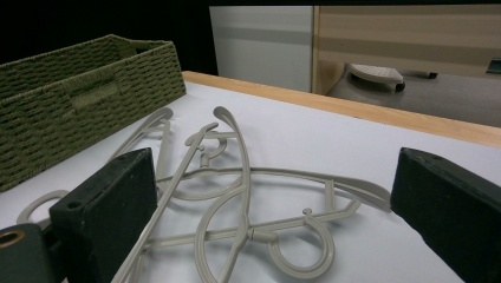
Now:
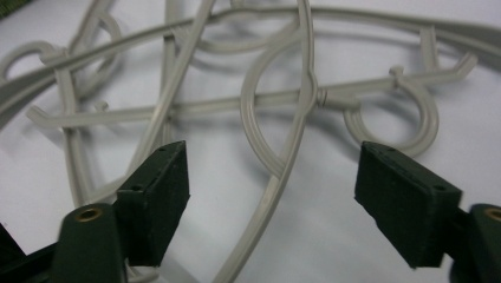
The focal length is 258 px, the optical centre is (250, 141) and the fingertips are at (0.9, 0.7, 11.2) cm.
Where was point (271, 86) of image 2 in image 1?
[224, 223]
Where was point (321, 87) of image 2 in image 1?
[254, 225]
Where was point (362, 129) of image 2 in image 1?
[279, 257]
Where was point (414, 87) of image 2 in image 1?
[315, 225]
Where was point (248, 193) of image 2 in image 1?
out of view
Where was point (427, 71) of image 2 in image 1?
[327, 211]
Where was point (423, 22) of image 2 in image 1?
[326, 177]
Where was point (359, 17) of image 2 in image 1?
[286, 173]
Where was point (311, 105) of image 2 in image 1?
[242, 240]
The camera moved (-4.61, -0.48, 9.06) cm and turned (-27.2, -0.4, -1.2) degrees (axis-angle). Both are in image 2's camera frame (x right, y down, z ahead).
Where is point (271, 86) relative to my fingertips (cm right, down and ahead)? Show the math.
Match in image 1: (224, 223)
Lens distortion: small
With the camera's turn undone = (224, 223) rotated by (27.2, 0.4, 1.2) degrees = (226, 97)
Shift in x = 226 - 271 = -45 px
Pixels from centre = 226 - 250 = -24 px
Depth = (focal length * move right - pixels from centre * move ahead) / shift = (258 * (-4.61) - (-24) * 9.06) / (-45) = (-1189.38 - (-217.44)) / (-45) = -971.94 / (-45) = 21.6 cm
Right of the camera = (x - centre x) * depth / focal length = (271 - 250) * 21.6 / 258 = 1.8 cm
Down from the camera = (y - centre y) * depth / focal length = (86 - 141) * 21.6 / 258 = -4.6 cm
Offset = (right, down, depth) - fingertips = (1.8, -4.6, 21.6) - (0.9, 0.7, 11.2) = (0.9, -5.3, 10.4) cm
Between the fingers? no
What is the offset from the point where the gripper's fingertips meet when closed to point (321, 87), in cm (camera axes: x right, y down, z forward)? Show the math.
Match in image 1: (254, 225)
Lens distortion: small
With the camera's turn undone = (254, 225) rotated by (27.2, 0.4, 1.2) degrees = (255, 99)
Shift in x = 255 - 321 = -66 px
Pixels from centre = 255 - 250 = 5 px
Depth = (focal length * move right - pixels from centre * move ahead) / shift = (258 * (-4.61) - 5 * 9.06) / (-66) = (-1189.38 - 45.3) / (-66) = -1234.68 / (-66) = 18.7 cm
Right of the camera = (x - centre x) * depth / focal length = (321 - 250) * 18.7 / 258 = 5.1 cm
Down from the camera = (y - centre y) * depth / focal length = (87 - 141) * 18.7 / 258 = -3.9 cm
Offset = (right, down, depth) - fingertips = (5.1, -3.9, 18.7) - (0.9, 0.7, 11.2) = (4.2, -4.6, 7.5) cm
Between the fingers? no
